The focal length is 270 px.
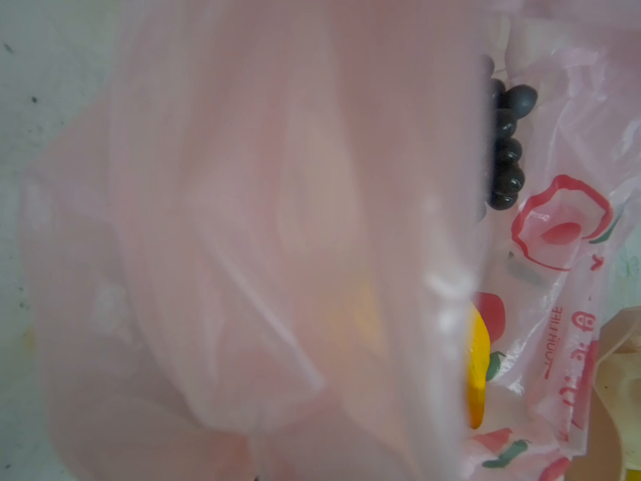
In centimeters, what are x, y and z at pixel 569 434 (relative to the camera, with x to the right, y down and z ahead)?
(14.3, 10.4, 16.6)

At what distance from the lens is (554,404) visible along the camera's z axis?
173 millimetres

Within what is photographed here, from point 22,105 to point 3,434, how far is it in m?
0.106

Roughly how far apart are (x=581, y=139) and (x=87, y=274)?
268mm

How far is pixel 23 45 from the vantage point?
0.309ft

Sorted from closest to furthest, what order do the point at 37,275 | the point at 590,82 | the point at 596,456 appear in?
the point at 37,275 < the point at 590,82 < the point at 596,456

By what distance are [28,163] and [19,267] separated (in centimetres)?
3.5

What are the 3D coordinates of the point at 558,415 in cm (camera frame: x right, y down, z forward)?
(14.2, 9.8, 17.1)

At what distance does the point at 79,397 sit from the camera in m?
0.095

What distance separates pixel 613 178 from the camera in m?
0.170

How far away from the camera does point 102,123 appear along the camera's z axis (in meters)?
0.103

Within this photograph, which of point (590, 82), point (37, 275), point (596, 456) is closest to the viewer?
point (37, 275)

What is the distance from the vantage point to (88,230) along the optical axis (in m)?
0.099

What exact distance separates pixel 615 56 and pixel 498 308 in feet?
0.494

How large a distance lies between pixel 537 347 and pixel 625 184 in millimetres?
105

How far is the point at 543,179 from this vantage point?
18.6 cm

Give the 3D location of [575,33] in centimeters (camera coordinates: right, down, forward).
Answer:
(14.2, -10.8, 15.3)

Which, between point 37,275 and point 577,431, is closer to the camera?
point 37,275

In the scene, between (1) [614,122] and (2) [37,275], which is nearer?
(2) [37,275]

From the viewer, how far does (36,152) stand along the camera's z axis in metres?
0.094

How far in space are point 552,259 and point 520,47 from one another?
0.416 feet

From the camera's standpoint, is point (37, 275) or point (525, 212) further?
point (525, 212)

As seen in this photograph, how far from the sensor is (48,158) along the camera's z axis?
0.312 feet
